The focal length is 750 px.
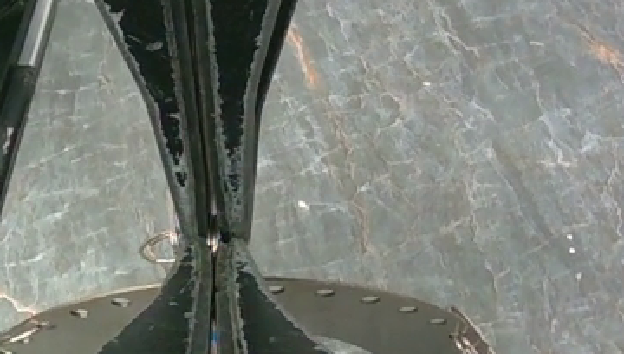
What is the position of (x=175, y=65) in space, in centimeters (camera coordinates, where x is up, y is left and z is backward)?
(1.8, 2.2, -12.0)

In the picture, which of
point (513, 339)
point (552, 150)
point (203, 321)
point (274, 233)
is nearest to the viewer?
point (203, 321)

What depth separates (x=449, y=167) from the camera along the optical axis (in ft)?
1.324

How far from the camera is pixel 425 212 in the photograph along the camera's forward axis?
388mm

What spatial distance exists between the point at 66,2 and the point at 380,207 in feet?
0.810

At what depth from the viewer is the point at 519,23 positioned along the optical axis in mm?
463

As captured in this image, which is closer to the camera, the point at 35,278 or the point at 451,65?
the point at 35,278

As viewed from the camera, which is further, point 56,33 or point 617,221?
point 56,33

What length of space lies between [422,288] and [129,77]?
0.208 metres

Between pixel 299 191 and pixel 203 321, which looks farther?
pixel 299 191

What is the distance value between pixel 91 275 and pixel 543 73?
0.273 metres

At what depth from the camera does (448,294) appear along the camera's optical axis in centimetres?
36.3

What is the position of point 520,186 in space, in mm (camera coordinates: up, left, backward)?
(-5, -105, -398)

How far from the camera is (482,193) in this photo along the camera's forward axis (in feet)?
1.295

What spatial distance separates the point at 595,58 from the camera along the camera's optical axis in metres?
0.448

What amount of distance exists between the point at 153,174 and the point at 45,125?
0.075 m

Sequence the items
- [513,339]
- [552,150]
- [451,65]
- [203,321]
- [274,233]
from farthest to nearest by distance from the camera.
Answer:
1. [451,65]
2. [552,150]
3. [274,233]
4. [513,339]
5. [203,321]

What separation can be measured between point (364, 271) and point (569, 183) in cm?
11.7

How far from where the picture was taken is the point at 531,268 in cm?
37.2

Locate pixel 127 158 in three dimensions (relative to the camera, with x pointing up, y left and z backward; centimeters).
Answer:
(1.0, 10.2, -40.4)

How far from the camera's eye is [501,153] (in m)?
0.408

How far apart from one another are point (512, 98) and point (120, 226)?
0.740 feet

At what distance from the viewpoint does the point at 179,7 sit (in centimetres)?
11.3
